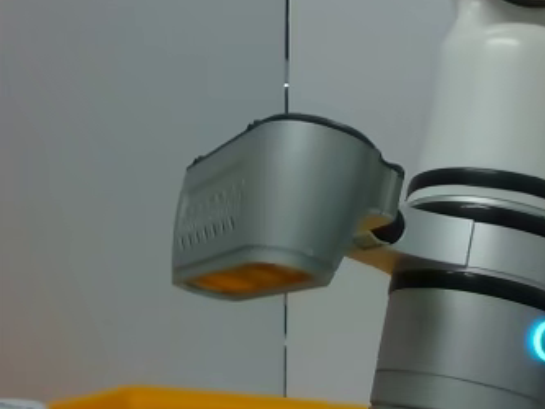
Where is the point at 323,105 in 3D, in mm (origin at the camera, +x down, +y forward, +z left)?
(-95, 966, -49)

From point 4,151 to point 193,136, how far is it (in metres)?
0.227

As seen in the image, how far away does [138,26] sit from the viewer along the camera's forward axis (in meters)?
0.780

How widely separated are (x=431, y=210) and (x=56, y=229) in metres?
0.382

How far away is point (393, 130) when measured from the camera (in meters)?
0.936

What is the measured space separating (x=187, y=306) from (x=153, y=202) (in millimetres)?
99

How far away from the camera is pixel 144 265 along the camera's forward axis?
0.777m

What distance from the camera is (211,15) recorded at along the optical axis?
87.5cm

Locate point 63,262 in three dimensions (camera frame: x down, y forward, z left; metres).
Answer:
(0.041, 0.694, 0.147)

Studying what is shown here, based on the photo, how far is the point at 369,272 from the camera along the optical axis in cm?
93.7

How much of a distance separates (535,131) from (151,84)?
466mm

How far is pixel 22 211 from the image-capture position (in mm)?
659

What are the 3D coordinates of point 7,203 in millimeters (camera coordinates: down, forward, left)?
(-1, 647, 174)

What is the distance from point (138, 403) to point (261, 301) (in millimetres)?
278

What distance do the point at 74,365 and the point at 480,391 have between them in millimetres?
419

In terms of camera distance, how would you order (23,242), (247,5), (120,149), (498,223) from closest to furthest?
(498,223) → (23,242) → (120,149) → (247,5)

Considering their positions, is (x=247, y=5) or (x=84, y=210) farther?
(x=247, y=5)

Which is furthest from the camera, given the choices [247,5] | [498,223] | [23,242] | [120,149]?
[247,5]

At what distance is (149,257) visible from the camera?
78.2cm

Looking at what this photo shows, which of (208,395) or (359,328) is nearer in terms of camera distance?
(208,395)

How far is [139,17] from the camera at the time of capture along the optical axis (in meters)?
0.781

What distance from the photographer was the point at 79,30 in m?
0.716

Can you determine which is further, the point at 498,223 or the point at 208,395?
the point at 208,395
